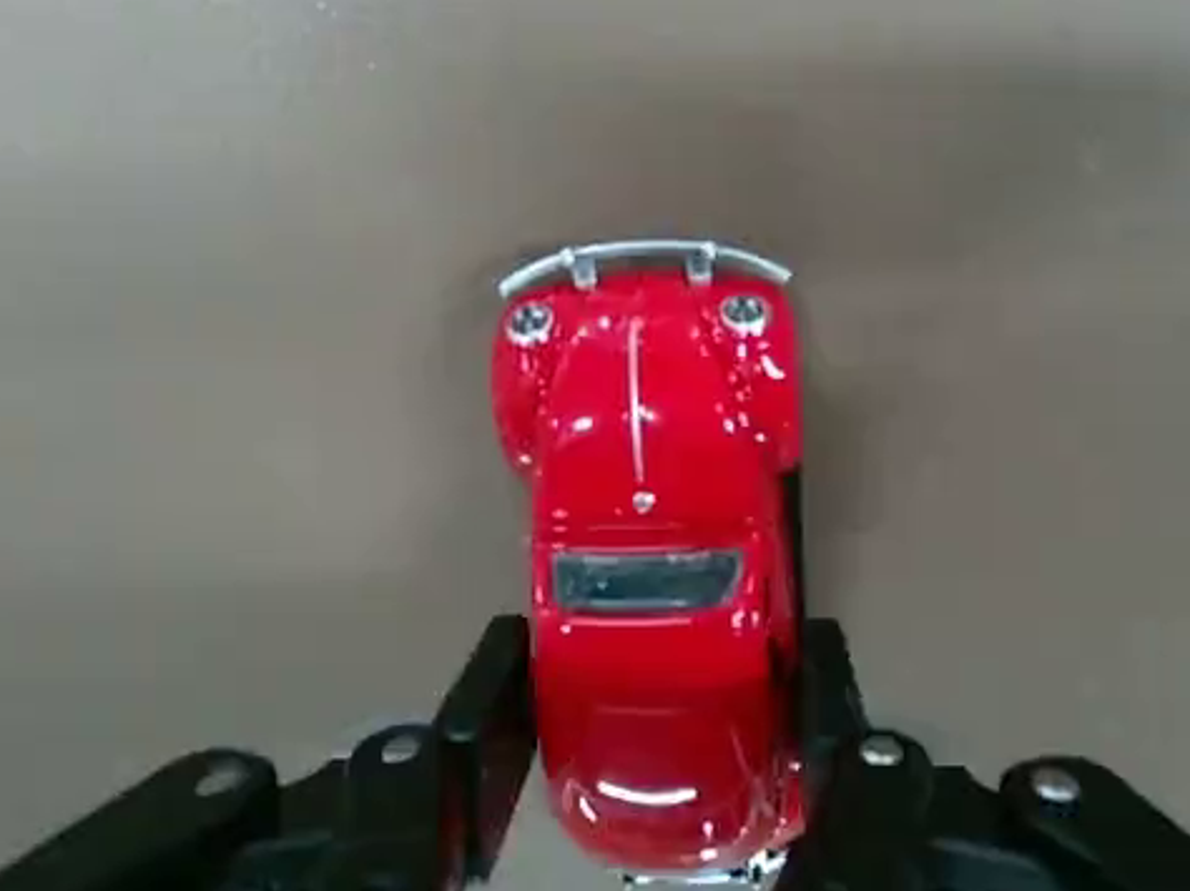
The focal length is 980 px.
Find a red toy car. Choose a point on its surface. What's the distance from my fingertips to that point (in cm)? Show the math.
Where the fingertips would meet: at (670, 666), depth ~ 15.6 cm
Red toy car: at (648, 565), depth ~ 13.1 cm
Ahead = object depth - fingertip depth = 13.1 - 15.6 = -2.5 cm
Right of the fingertips ~ -0.2 cm
Down from the fingertips ~ -2.2 cm
Total distance = sqrt(ahead**2 + right**2 + down**2) = sqrt((-2.5)**2 + (-0.2)**2 + (-2.2)**2) = 3.3 cm
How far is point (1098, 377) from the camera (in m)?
0.155
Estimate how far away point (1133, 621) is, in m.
0.168
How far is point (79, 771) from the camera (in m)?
0.189
